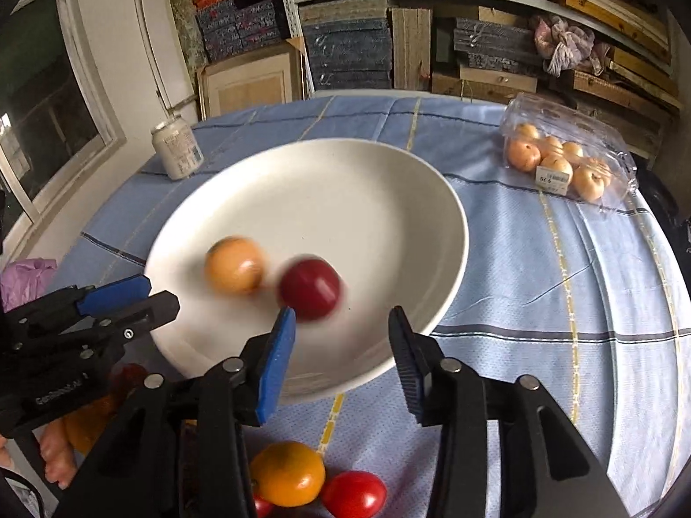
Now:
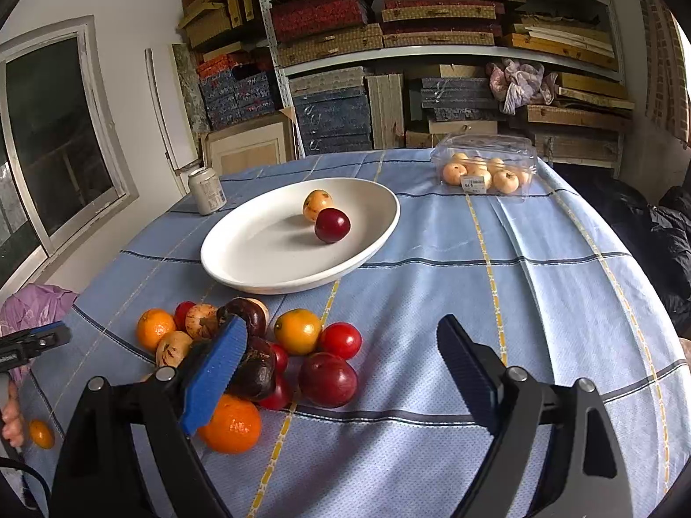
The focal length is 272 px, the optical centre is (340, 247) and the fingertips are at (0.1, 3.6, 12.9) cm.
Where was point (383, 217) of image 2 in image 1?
[438, 239]
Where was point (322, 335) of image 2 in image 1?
[326, 490]
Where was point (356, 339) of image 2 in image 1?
[379, 497]
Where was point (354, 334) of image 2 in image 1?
[376, 490]
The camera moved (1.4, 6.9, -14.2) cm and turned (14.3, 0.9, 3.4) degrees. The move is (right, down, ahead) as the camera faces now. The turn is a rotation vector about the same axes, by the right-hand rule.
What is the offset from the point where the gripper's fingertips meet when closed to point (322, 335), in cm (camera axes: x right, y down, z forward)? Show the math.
Same point in image 1: (326, 490)
Lens distortion: too large to triangulate
Depth ≈ 19.7 cm
Right of the camera ≈ -1.4 cm
Down from the camera ≈ 6.6 cm
From the fingertips = (right, down, depth) − fingertips = (-1.4, 6.6, 19.7) − (0.1, 3.6, 12.9) = (-1.5, 3.0, 6.8) cm
Between the fingers? no
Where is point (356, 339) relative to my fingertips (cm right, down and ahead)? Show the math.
Same point in image 1: (379, 497)
Lens distortion: too large to triangulate
Depth ≈ 19.5 cm
Right of the camera ≈ 1.2 cm
Down from the camera ≈ 6.9 cm
From the fingertips = (right, down, depth) − fingertips = (1.2, 6.9, 19.5) − (0.1, 3.6, 12.9) = (1.1, 3.3, 6.6) cm
Between the fingers? no
